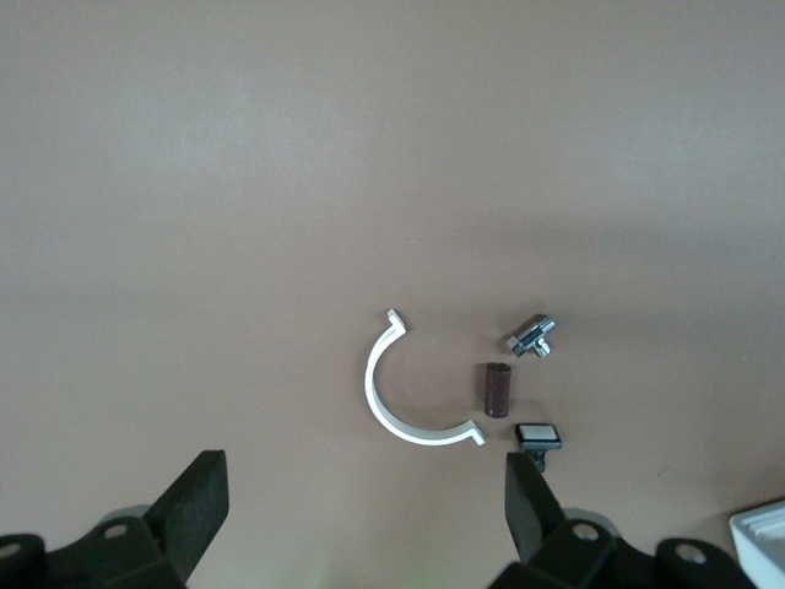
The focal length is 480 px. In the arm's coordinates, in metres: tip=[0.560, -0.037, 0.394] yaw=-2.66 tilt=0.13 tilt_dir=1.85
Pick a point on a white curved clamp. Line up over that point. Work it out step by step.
White curved clamp: at (467, 430)
Spot straight below the gripper: (395, 280)
Gap right in the picture ≈ 0.085 m
Gap up in the picture ≈ -0.185 m
Picture right, in the arm's axes = (cos(yaw), sin(yaw)) = (cos(-2.66), sin(-2.66)) = (-0.886, -0.463)
Picture up, in the arm's axes = (-sin(yaw), cos(yaw)) = (0.463, -0.886)
Move = gap right × picture right + gap up × picture up = 0.085 × (-0.886, -0.463) + (-0.185) × (0.463, -0.886) = (-0.161, 0.125) m
Goal = tip + move = (0.560, -0.037) + (-0.161, 0.125) = (0.399, 0.088) m
Length of the move = √((-0.161)² + 0.125²) = 0.204 m
Lined up already (within 0.02 m)? 0.204 ≥ 0.02, so no
